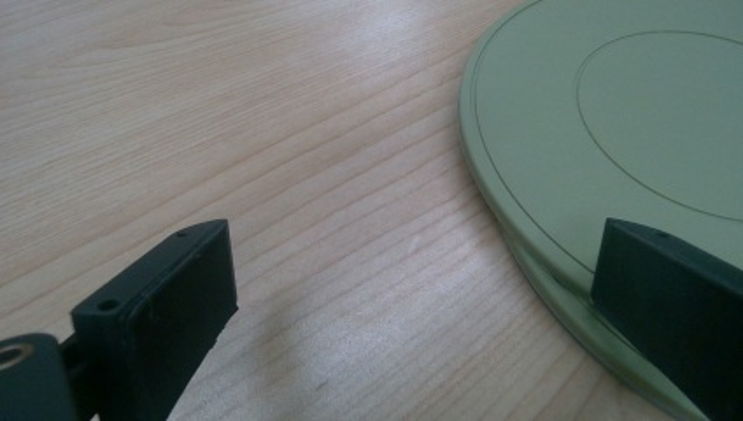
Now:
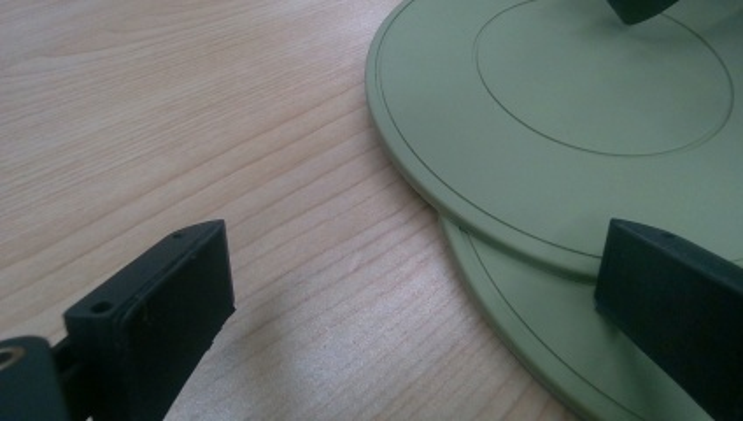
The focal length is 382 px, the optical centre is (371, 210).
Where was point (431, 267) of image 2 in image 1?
[487, 250]
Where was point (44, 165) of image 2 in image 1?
[113, 150]
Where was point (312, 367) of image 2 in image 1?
[379, 340]
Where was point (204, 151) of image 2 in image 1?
[263, 139]
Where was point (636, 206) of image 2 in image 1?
[685, 194]
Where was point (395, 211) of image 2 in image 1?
[449, 197]
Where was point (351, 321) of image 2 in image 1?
[413, 299]
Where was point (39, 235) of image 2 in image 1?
[114, 215]
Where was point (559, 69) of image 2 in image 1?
[605, 65]
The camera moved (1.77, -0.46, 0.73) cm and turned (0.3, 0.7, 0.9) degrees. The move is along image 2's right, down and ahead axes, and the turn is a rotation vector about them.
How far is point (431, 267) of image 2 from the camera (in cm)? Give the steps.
Same point in image 1: (487, 250)
Lens distortion: small
With the camera's turn undone = (487, 250) rotated by (-0.3, -0.7, -0.9) degrees = (483, 250)
Disparity in x = 483 - 431 = 52 px
Pixels from centre = 483 - 371 = 112 px
Depth = (focal length * move right - pixels from centre * move ahead) / disparity = (382 * 1.77 - 112 * 0.73) / 52 = (676.14 - 81.76) / 52 = 594.38 / 52 = 11.4 cm
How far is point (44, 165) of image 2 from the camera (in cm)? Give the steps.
Same point in image 1: (113, 150)
Lens distortion: small
With the camera's turn undone = (113, 150) rotated by (-0.3, -0.7, -0.9) degrees = (105, 156)
Disparity in x = 105 - 44 = 61 px
Pixels from centre = 105 - 371 = -266 px
Depth = (focal length * move right - pixels from centre * move ahead) / disparity = (382 * 1.77 - (-266) * 0.73) / 61 = (676.14 - (-194.18)) / 61 = 870.32 / 61 = 14.3 cm
